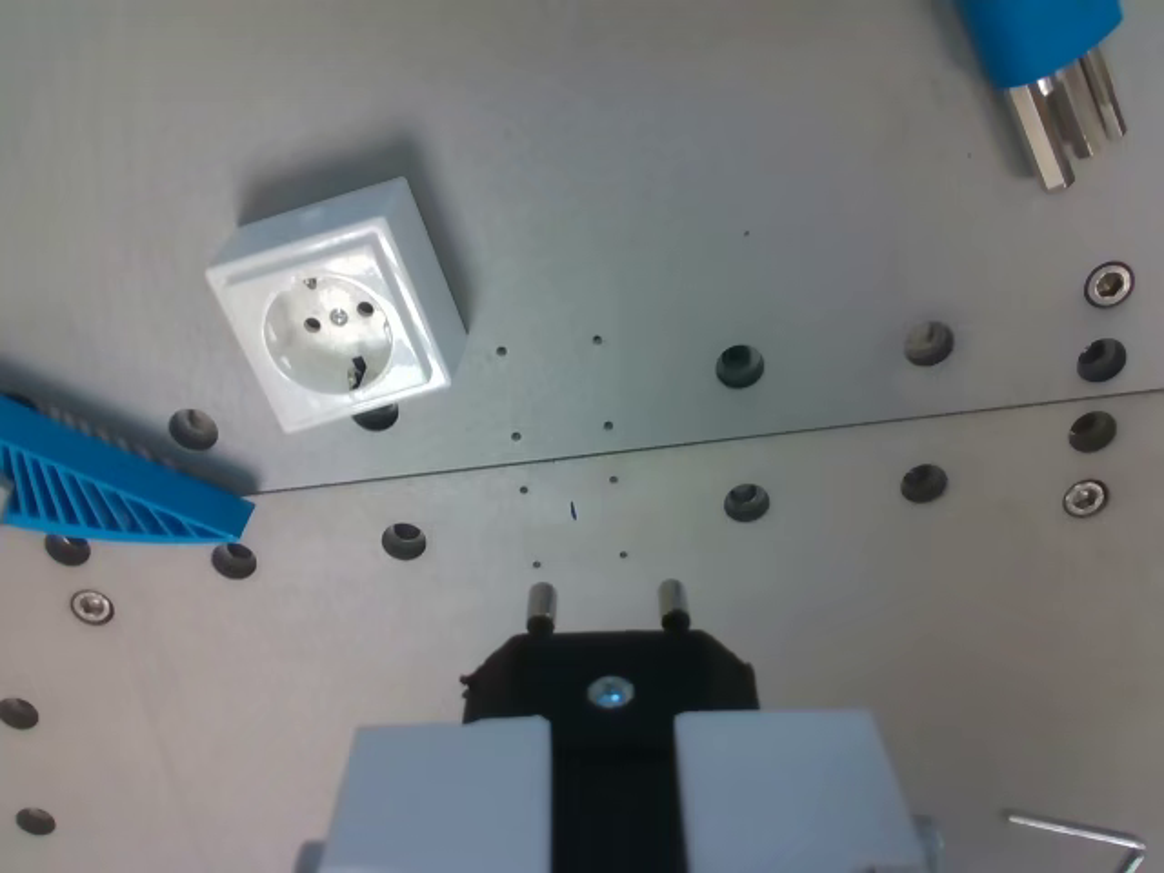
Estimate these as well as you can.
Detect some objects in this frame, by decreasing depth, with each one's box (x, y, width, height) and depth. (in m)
metal hex key: [1004, 811, 142, 62]; 0.534 m
blue ribbed plastic part: [0, 396, 253, 148]; 0.406 m
white power socket: [207, 178, 259, 255]; 0.369 m
blue plug: [955, 0, 173, 191]; 0.347 m

